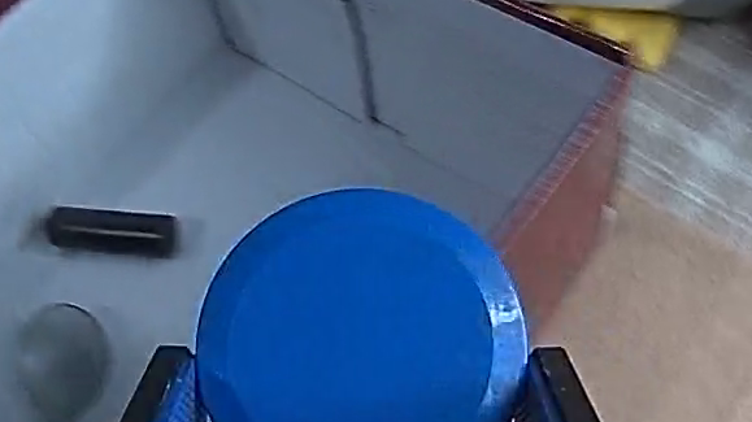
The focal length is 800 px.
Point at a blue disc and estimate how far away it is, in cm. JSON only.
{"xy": [364, 333], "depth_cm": 11.2}
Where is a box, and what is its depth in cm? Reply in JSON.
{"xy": [212, 57], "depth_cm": 34.7}
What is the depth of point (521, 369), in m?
0.111
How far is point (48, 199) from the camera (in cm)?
31.1
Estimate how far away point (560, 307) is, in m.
0.263
